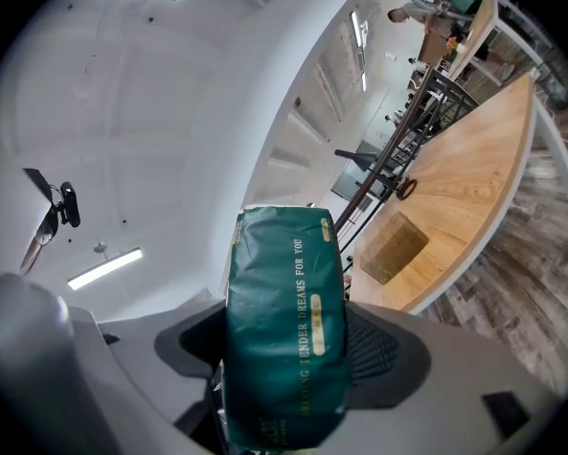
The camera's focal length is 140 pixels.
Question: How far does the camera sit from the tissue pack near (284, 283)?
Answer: Roughly 0.08 m

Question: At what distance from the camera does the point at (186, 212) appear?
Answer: Roughly 2.80 m

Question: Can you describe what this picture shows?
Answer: A gripper holds a green package with printed lettering in a white-walled room, with a wooden-topped table, a wood-look floor and a person in the background.

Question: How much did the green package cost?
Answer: Can't tell from the photo

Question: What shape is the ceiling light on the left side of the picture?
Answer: A long, thin bar

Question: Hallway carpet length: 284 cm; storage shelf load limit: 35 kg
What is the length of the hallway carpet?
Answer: 284 cm

